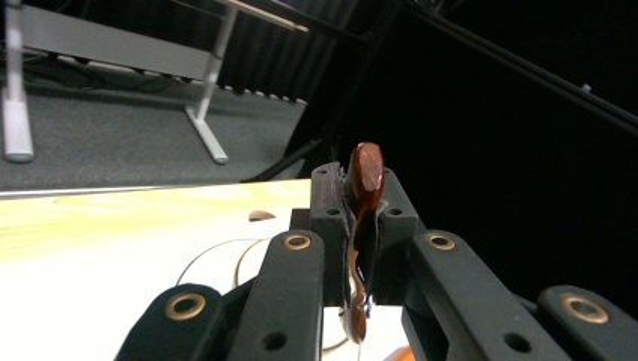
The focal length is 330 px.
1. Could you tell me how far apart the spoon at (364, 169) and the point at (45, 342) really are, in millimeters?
280 millimeters
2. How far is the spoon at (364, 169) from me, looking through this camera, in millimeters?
84 millimeters
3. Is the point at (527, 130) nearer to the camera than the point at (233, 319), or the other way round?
the point at (233, 319)
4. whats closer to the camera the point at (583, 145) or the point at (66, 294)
the point at (66, 294)
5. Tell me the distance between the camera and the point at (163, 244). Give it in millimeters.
342 millimeters
